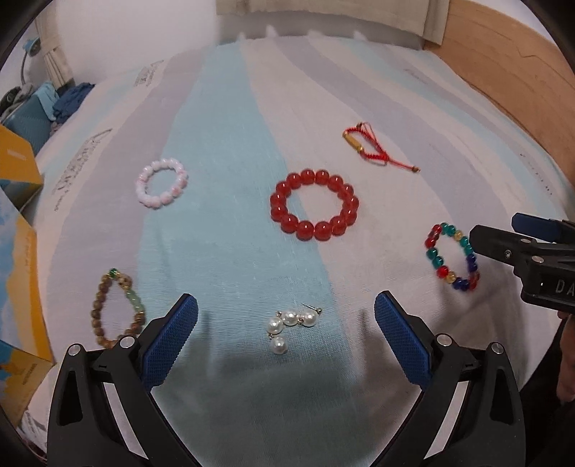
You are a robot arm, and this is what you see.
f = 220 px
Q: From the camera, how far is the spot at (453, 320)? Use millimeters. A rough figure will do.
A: About 129 millimetres.
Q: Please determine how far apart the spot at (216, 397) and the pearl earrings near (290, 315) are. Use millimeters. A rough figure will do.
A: I get 74 millimetres.
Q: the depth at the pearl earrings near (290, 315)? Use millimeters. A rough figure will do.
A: Its depth is about 135 millimetres.
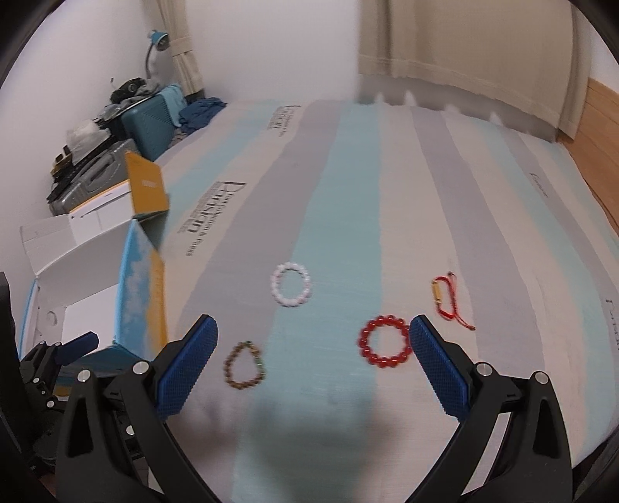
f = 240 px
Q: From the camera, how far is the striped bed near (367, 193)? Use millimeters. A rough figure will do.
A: About 516 millimetres.
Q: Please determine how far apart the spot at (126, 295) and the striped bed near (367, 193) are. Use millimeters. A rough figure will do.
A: I get 492 millimetres.
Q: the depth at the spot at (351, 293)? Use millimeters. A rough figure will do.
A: Its depth is about 342 millimetres.
